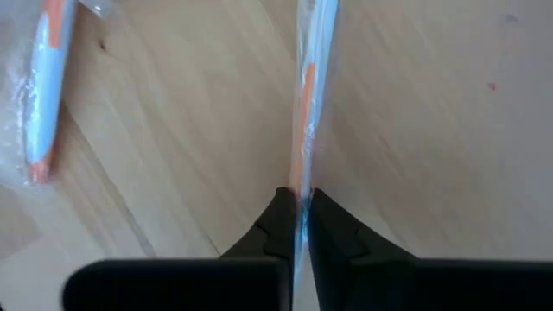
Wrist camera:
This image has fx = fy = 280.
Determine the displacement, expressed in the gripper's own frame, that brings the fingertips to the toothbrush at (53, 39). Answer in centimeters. Move 9.8 cm left, 5.9 cm up and 2.2 cm forward.
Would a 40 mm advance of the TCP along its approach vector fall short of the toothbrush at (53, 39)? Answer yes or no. no
